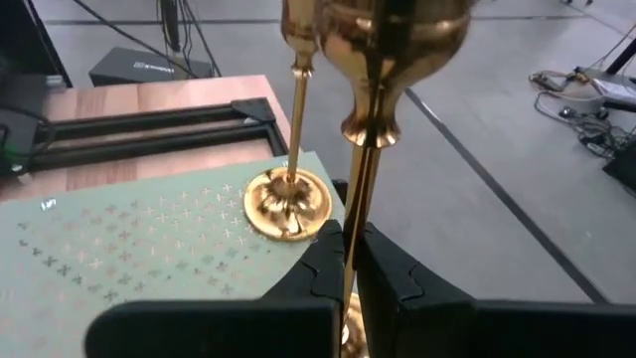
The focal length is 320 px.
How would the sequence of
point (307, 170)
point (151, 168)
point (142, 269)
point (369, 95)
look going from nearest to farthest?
1. point (369, 95)
2. point (142, 269)
3. point (307, 170)
4. point (151, 168)

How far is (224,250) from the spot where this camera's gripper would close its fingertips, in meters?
0.135

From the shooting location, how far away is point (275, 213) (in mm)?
232

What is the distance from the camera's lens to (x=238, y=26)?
258.6 centimetres

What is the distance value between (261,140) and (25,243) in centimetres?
33.6

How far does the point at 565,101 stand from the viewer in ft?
8.246

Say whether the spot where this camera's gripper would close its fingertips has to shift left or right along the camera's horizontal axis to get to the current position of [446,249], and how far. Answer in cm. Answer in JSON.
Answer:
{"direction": "right", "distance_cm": 58.3}

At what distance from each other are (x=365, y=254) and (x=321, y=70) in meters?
2.410

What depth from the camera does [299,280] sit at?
6.5cm

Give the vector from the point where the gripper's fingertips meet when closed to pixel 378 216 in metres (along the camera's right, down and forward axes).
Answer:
(0.280, 0.157, 1.442)

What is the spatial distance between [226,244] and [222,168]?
2.76 inches

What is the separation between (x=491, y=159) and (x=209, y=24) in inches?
90.12

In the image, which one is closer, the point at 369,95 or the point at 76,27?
the point at 369,95

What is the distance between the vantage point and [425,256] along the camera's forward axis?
56.56 inches

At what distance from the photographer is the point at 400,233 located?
150.2 cm

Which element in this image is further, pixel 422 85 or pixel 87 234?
pixel 422 85

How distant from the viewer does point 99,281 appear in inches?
7.55

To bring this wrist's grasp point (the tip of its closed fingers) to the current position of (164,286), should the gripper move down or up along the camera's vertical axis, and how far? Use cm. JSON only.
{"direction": "down", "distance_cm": 4.7}

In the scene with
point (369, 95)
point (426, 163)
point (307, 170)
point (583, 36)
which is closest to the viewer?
point (369, 95)

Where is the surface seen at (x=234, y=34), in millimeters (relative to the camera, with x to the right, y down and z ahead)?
(-652, -1132, 2495)

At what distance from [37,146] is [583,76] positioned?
3.527m

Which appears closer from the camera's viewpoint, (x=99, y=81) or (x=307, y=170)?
(x=307, y=170)

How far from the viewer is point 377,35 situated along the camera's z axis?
6.3cm

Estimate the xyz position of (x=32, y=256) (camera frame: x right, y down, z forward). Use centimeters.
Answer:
(-17.4, 4.7, 19.4)

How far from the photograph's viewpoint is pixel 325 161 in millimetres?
1742

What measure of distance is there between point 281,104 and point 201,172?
1.806 metres

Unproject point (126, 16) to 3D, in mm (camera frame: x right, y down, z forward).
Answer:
(-1453, -1242, 2423)
